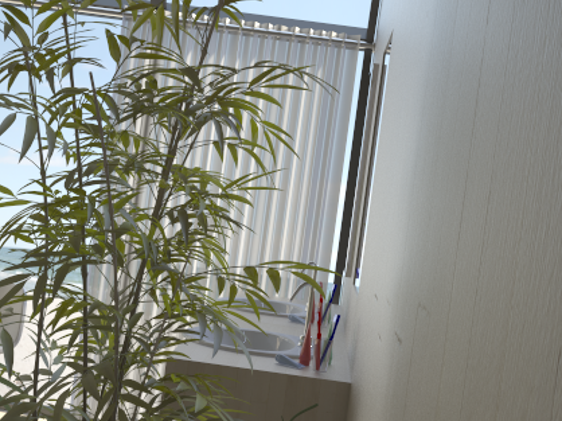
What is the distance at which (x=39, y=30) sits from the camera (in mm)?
2181

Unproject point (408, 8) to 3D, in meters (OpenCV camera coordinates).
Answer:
(0.32, -0.50, 2.94)

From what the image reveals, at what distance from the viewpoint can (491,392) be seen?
2.86 ft

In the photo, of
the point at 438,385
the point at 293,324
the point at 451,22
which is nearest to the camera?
the point at 438,385

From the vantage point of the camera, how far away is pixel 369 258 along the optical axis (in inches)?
130

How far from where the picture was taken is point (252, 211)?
5904 mm

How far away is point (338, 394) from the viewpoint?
11.2 ft

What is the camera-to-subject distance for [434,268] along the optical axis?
1411 mm

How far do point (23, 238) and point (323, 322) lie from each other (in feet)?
8.66

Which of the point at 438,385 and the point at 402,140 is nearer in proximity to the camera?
the point at 438,385

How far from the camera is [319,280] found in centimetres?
592

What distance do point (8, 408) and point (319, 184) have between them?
3710 mm

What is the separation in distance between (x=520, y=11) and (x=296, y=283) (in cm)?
494

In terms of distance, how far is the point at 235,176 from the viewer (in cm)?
590

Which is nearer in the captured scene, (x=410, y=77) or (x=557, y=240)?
(x=557, y=240)

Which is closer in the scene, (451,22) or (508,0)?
(508,0)

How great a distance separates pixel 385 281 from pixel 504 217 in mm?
1475

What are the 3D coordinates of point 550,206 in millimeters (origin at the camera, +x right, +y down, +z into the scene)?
(167, -3, 735)

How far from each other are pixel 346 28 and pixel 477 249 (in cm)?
505

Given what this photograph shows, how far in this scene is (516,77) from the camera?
3.11 feet

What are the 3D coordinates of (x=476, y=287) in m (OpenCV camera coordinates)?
(0.17, 0.07, 1.03)

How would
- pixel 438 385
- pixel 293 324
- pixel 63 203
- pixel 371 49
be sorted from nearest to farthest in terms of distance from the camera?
pixel 438 385
pixel 63 203
pixel 293 324
pixel 371 49

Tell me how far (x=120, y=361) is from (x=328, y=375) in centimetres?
123
